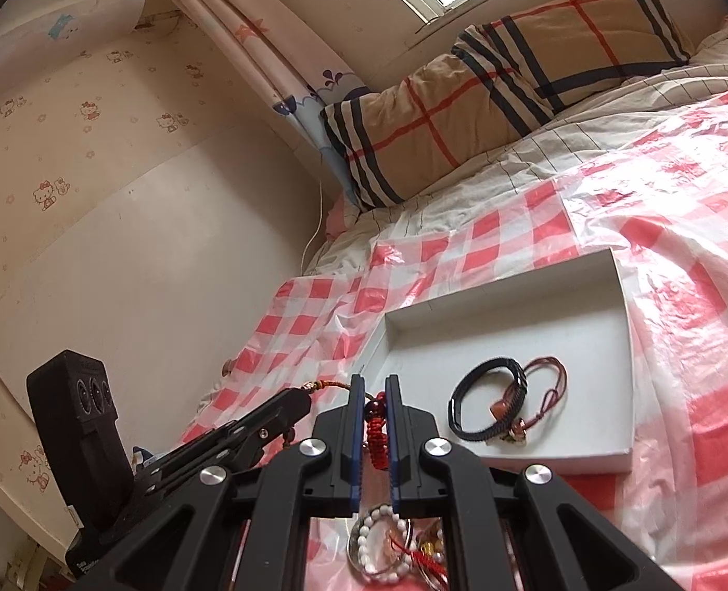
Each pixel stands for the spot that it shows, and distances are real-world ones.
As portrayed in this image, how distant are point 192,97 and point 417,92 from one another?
90.9 centimetres

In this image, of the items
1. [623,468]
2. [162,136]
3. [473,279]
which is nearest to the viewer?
[623,468]

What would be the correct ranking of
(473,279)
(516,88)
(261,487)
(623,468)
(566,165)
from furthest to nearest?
(516,88) > (566,165) > (473,279) > (623,468) > (261,487)

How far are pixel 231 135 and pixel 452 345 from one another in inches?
46.54

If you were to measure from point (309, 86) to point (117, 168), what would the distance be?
2.277 feet

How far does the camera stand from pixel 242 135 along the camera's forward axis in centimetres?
110.9

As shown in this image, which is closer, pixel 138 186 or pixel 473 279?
pixel 473 279

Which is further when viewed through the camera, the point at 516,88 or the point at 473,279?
the point at 516,88

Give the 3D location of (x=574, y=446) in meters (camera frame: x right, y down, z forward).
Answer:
(0.140, 0.100, 0.162)

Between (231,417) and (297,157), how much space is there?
109.6 cm

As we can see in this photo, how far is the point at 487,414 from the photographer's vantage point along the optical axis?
23.5 centimetres

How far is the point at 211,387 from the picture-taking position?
78.1 centimetres

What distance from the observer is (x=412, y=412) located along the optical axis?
0.302 ft

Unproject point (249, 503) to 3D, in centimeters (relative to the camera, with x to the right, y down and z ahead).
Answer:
(-2.7, 4.8, 6.0)

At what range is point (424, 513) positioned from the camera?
0.061 meters

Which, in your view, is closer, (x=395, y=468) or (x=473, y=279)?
(x=395, y=468)

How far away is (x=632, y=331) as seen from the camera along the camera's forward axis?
0.180 m

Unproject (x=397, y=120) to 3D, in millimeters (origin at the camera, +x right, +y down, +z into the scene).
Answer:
(92, -501, 812)

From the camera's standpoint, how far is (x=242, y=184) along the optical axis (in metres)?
1.050

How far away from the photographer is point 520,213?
0.464m

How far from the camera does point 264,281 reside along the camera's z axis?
3.311ft

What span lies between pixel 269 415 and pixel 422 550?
5.49 inches

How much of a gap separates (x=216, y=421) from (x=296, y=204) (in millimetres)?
886
